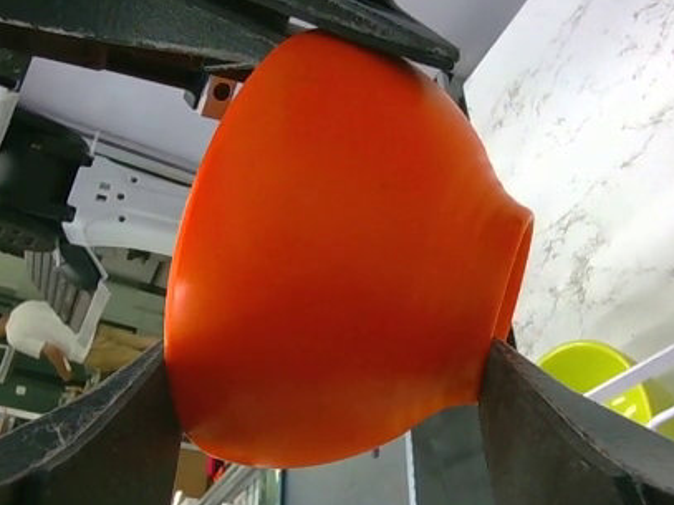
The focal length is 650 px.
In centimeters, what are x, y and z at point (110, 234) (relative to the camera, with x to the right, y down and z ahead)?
(-17.5, -1.4, 50.1)

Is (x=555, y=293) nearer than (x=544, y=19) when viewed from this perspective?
Yes

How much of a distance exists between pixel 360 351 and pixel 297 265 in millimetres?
21

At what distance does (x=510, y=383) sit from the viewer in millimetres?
117

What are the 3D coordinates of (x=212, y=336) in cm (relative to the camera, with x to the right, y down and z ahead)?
(-2.3, 1.6, 12.0)

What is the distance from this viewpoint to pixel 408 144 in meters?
0.13

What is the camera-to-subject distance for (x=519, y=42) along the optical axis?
2.086ft

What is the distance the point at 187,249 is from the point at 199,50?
0.06m

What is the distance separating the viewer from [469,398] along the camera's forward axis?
14.3 centimetres

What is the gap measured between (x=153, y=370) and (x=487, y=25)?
717 mm

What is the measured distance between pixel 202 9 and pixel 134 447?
97mm

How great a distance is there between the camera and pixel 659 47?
453mm

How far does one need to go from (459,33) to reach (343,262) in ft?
2.28

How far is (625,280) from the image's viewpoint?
0.42 meters

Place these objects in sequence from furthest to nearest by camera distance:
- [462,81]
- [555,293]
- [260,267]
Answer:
[462,81], [555,293], [260,267]

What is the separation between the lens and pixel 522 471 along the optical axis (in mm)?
109

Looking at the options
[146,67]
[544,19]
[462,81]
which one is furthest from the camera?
[462,81]

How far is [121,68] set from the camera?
19.6 centimetres

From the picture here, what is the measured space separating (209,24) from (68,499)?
0.350 feet

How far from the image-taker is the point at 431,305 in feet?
0.42

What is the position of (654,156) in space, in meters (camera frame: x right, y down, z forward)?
(0.211, -0.064, 0.426)

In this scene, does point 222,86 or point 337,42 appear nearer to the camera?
point 337,42

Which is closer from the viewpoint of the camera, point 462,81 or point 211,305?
point 211,305
